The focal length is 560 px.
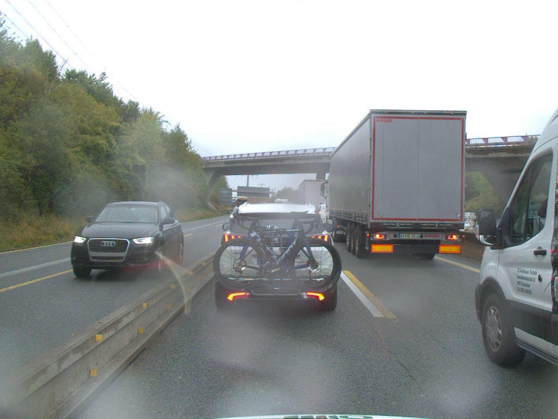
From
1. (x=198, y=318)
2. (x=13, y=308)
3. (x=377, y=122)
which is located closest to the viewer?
(x=198, y=318)

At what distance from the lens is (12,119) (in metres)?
34.6

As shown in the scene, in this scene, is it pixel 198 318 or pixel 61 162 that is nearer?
pixel 198 318

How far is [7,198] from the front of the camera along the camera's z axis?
2678cm

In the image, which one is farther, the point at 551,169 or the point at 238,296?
the point at 238,296

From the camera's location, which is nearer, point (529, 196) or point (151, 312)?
point (529, 196)

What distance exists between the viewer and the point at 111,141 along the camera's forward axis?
4493 centimetres

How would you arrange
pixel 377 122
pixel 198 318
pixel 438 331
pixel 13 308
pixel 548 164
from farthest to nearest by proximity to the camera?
pixel 377 122
pixel 13 308
pixel 198 318
pixel 438 331
pixel 548 164

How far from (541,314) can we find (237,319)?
150 inches

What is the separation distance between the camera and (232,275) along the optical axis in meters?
7.39

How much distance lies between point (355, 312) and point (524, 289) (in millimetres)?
3593

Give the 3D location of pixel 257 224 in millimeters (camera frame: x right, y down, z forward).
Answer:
(-284, 187, 7390)

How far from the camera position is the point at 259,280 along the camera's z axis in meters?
7.13

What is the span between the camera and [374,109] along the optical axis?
14.5 m

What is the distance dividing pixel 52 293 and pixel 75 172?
25535mm

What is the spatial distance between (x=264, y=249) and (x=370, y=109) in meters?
8.20

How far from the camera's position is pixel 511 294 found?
5334 mm

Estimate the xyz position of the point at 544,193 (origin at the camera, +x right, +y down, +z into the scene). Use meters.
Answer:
(2.48, -0.14, 5.17)

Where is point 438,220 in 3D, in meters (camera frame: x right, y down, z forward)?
(4.15, 0.27, 14.52)

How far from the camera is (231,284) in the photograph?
23.8 ft

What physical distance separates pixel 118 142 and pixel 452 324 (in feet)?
144

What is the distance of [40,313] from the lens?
808 cm

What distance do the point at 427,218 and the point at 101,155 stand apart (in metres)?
32.6
